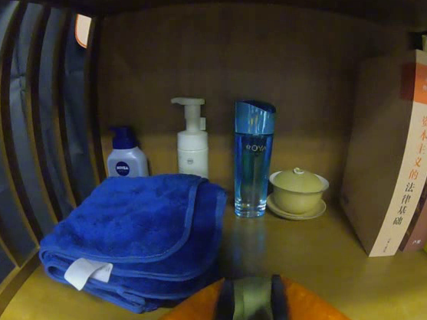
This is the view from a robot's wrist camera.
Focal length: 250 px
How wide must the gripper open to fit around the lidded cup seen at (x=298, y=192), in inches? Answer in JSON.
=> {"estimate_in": 2.8}
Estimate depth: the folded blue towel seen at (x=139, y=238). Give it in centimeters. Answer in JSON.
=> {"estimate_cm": 20.2}
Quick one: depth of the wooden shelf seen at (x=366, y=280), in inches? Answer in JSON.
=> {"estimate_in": 9.4}
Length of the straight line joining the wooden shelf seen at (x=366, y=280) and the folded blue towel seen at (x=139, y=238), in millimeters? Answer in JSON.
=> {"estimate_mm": 241}
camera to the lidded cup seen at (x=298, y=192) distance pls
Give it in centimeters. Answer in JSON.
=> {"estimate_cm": 32.9}
